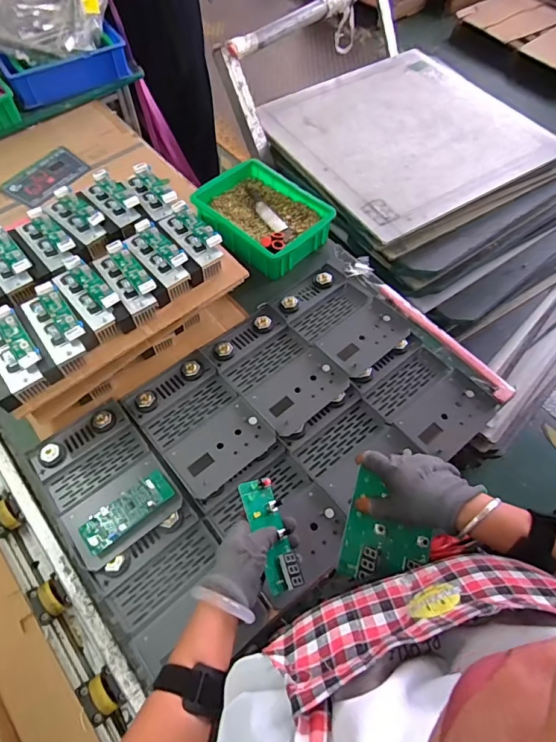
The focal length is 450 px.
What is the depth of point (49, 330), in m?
0.623
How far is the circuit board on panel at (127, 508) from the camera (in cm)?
62.4
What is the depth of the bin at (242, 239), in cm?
93.6
